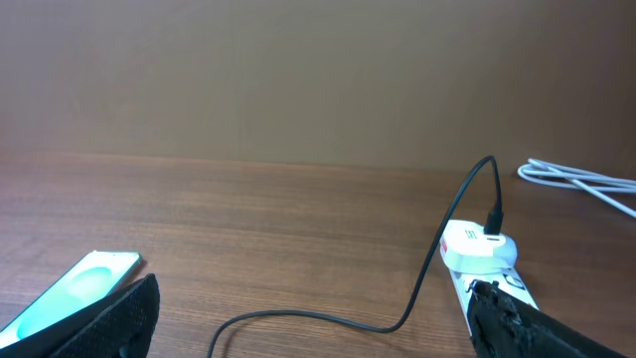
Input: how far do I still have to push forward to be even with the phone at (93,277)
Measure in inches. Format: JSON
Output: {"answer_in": 7.7}
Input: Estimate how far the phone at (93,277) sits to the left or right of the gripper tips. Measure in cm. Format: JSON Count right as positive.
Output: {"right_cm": -24.0}
